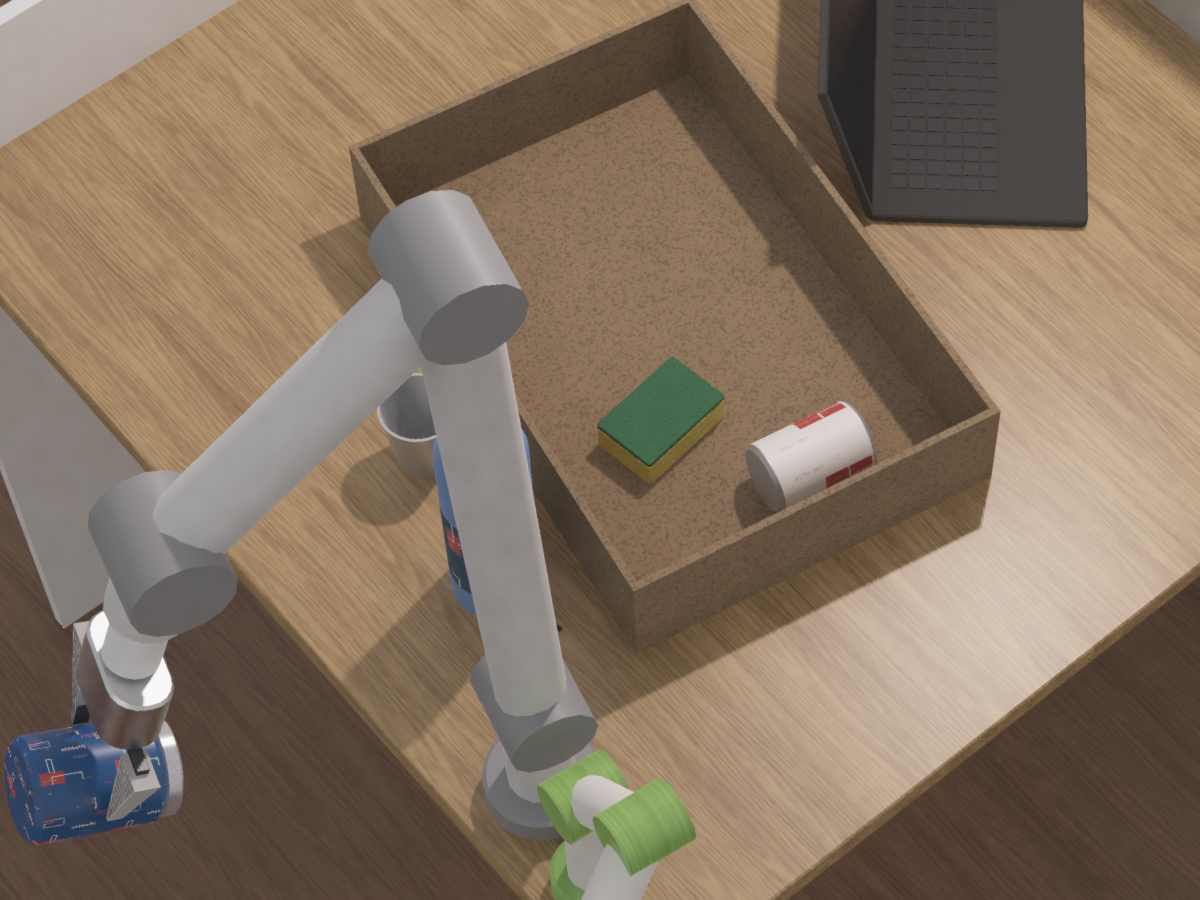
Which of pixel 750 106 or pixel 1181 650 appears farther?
pixel 1181 650

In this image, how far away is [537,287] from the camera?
3.17m

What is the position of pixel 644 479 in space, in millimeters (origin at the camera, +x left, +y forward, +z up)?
(-44, 3038, -29)

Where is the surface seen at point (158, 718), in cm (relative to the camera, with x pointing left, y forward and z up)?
(33.9, 235.9, -20.6)

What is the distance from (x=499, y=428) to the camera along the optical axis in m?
2.28

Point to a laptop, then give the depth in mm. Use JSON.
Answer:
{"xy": [959, 108], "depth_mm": 3266}

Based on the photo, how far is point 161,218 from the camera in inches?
127.54

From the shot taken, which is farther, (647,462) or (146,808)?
(647,462)

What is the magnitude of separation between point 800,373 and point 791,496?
0.597 ft

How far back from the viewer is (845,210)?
306.6 centimetres

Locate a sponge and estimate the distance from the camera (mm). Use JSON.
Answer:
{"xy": [661, 420], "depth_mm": 3034}

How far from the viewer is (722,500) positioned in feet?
9.93

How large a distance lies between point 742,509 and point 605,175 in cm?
43.6

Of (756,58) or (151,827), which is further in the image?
(151,827)

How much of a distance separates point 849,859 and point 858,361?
0.93 m

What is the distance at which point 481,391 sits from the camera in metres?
2.23

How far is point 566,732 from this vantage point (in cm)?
269.3

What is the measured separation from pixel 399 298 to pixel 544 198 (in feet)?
3.64

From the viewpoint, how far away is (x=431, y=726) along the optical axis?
2.91m
